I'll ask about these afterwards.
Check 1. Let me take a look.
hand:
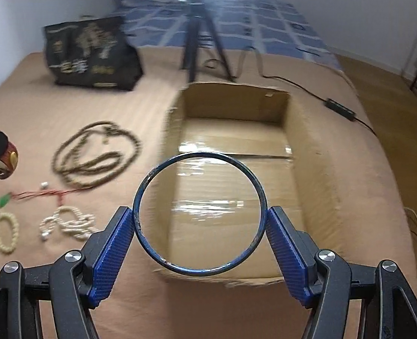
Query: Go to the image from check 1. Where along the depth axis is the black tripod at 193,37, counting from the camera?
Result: about 0.34 m
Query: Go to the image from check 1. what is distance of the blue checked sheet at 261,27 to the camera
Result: about 0.73 m
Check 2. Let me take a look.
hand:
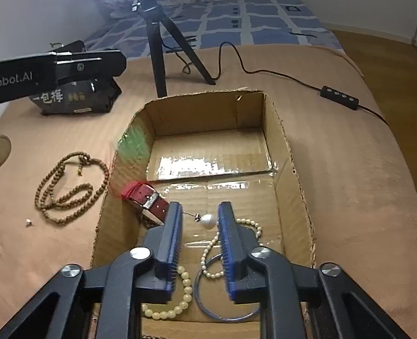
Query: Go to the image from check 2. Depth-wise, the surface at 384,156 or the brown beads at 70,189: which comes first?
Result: the surface at 384,156
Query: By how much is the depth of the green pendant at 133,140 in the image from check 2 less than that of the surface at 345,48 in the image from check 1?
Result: 1.08 m
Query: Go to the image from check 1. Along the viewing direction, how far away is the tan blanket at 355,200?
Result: about 0.28 m
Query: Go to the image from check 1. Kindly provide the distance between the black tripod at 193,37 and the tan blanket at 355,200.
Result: about 0.36 m
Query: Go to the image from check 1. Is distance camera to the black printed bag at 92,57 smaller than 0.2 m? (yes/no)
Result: no
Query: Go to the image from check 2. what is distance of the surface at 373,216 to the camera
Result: about 0.21 m
